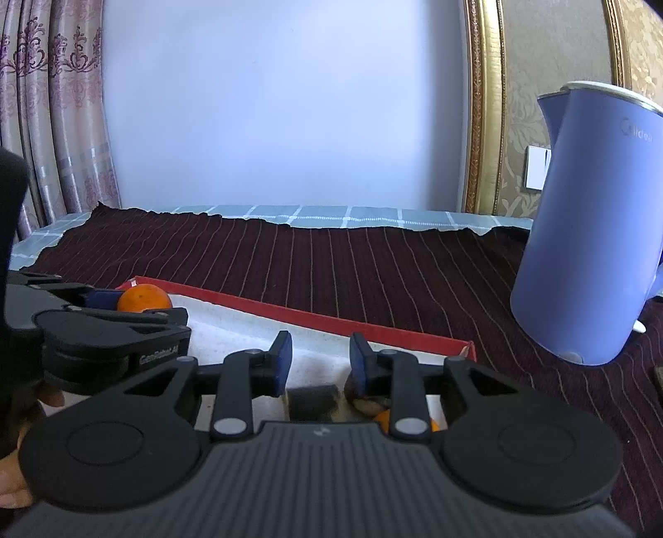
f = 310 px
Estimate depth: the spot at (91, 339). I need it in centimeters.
It's 9.1 cm away.
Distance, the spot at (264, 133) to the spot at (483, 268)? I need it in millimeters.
About 652 mm.
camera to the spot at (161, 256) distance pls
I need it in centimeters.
Maybe 40.0 cm.
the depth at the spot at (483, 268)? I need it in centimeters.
Approximately 34.0 cm.
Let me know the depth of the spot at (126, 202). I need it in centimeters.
The spot at (126, 202) sits about 103.1 cm away.
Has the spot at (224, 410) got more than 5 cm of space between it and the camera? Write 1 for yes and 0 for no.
1
